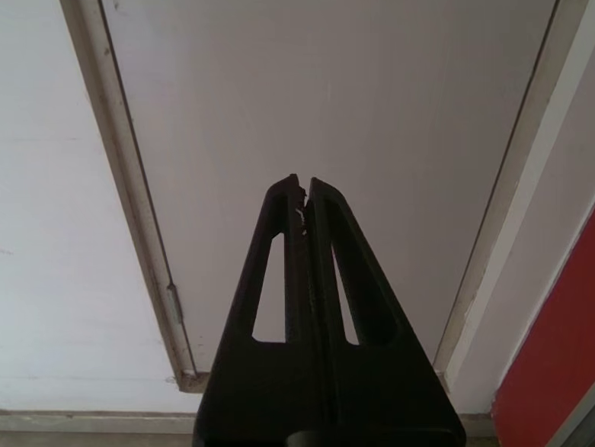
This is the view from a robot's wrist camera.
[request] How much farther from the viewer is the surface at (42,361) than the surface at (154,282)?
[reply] about 0.193 meters
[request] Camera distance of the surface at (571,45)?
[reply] about 0.835 meters
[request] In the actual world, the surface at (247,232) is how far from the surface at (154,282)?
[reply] about 0.289 meters
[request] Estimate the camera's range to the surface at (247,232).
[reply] about 1.097 meters
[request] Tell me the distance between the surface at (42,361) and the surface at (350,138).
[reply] about 1.109 meters
